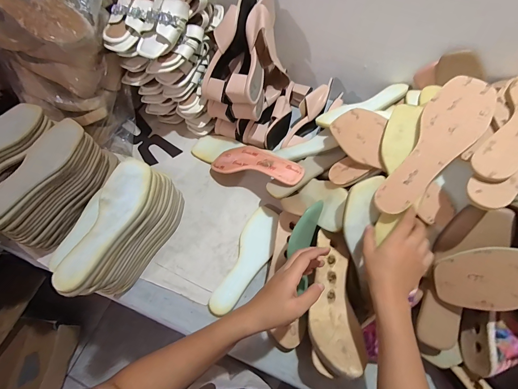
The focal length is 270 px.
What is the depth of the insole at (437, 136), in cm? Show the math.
Edges: (375, 205), (492, 87)
Real size ≈ 25.4 cm
Apparent size = sqrt((492 - 375)^2 + (205 - 87)^2) = 166 px
Distance from the camera = focal length * real size / apparent size = 270 * 25.4 / 166 = 41.3 cm
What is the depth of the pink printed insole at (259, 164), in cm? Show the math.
Edges: (215, 158), (304, 174)
Real size ≈ 20.6 cm
Apparent size = sqrt((304 - 215)^2 + (174 - 158)^2) = 90 px
Distance from the camera = focal length * real size / apparent size = 270 * 20.6 / 90 = 61.8 cm
